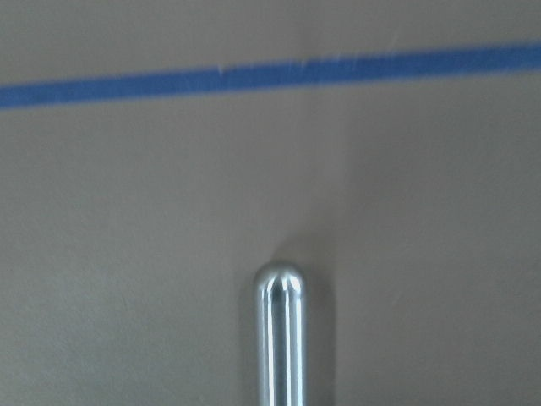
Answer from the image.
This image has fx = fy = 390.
How far is point (176, 357) from me, looking through this camera? Say it as you would aloud.
Twenty-one centimetres
What is the distance between the camera and point (466, 267)? Say it as you would aloud.
Eighteen centimetres
Depth reading at point (312, 66)? Say it as you would aloud.
Sixteen centimetres
is the camera less than 30 centimetres away from point (519, 300)
Yes or no?
Yes
Is it more than 9 centimetres from the camera to point (335, 338)? Yes or no?
Yes
Judging from the image, how far is point (519, 300) from point (505, 353)? Say it as you would aloud.
Three centimetres
What's the depth to point (80, 142)? Say it as you would aloud.
Eighteen centimetres
